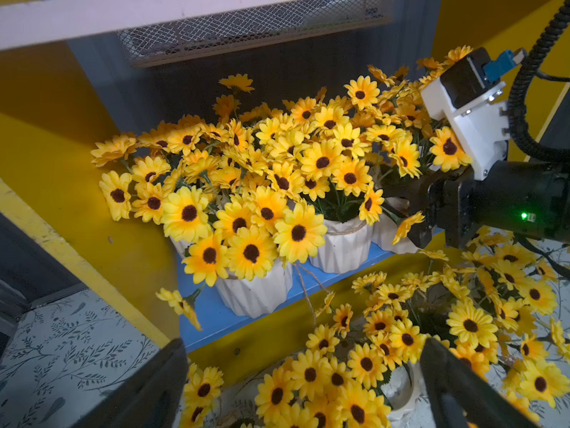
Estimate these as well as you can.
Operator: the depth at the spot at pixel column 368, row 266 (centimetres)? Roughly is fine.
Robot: About 31 cm from the camera.
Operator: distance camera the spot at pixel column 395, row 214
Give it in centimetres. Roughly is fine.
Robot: Somewhere near 25 cm.
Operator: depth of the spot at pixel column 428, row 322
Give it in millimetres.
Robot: Roughly 278 mm.
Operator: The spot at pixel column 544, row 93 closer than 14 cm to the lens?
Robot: nope
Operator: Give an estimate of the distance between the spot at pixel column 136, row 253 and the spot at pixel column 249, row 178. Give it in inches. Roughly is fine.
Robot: I get 5 in.
